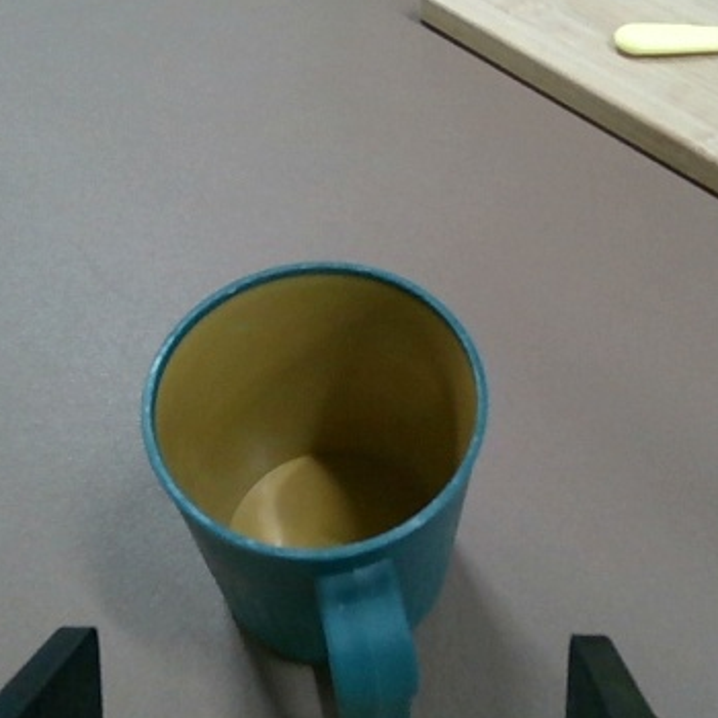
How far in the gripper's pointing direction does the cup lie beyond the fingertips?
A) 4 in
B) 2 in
A
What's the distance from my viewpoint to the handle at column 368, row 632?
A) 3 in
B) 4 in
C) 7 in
C
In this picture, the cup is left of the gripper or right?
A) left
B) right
A
